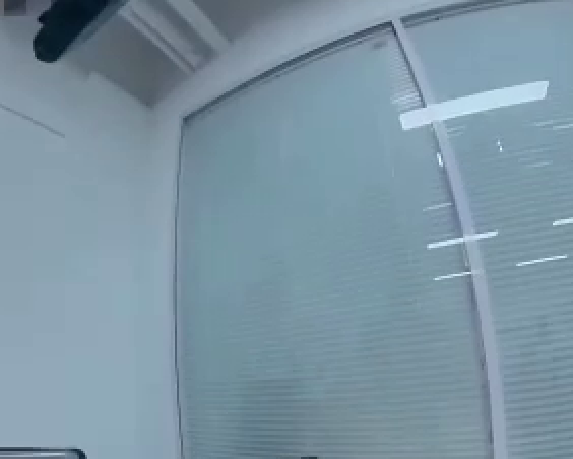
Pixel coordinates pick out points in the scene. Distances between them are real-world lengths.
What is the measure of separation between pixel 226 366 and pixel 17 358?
2.376ft

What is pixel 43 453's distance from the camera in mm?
150

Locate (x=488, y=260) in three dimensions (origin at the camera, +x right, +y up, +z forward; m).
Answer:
(0.522, -0.060, 0.708)

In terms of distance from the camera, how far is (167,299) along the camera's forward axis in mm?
1151

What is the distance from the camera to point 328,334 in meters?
0.845

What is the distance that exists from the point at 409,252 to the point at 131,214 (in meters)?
1.219

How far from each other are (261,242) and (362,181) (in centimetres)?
38.9

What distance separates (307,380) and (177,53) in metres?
1.651

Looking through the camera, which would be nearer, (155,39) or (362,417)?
(362,417)

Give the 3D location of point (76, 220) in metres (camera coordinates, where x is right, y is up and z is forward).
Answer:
(-0.852, 0.073, 1.143)

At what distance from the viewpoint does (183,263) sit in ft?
3.942

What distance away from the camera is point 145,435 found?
99.8 centimetres

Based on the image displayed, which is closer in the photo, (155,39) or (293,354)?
(293,354)

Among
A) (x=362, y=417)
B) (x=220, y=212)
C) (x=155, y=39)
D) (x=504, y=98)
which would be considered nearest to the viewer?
(x=362, y=417)

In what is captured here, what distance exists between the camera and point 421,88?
3.189ft

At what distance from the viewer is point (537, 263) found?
2.127 ft

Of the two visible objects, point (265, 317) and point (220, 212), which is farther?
point (220, 212)

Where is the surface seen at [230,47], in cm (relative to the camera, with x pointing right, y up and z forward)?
(-28.2, 94.0, 153.6)

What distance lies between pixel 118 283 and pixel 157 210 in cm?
36.5

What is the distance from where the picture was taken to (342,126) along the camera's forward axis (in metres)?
1.062

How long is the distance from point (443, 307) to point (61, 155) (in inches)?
60.02

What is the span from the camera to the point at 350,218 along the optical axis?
93.6 cm

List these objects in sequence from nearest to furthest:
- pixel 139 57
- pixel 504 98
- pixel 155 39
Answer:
pixel 504 98 < pixel 155 39 < pixel 139 57
